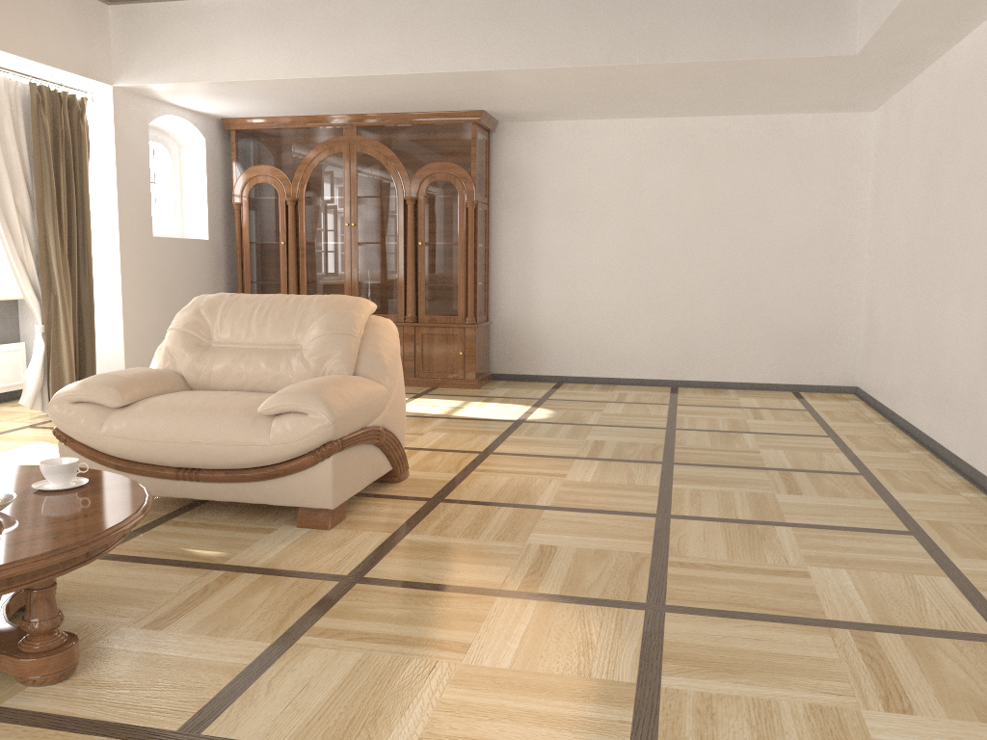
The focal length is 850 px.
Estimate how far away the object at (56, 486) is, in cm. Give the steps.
Opposite edges: (32, 486), (88, 482)
Actual span ≈ 16.6 cm
Span in pixels = √((88 - 32)² + (486 - 482)²) = 56 px
Distance = focal length · actual span / span in pixels = 850 · 16.6 / 56 = 252.0 cm
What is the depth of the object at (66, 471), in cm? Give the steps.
Opposite edges: (41, 472), (87, 466)
Actual span ≈ 13.7 cm
Span in pixels = √((87 - 41)² + (472 - 466)²) = 46 px
Distance = focal length · actual span / span in pixels = 850 · 13.7 / 46 = 253.2 cm
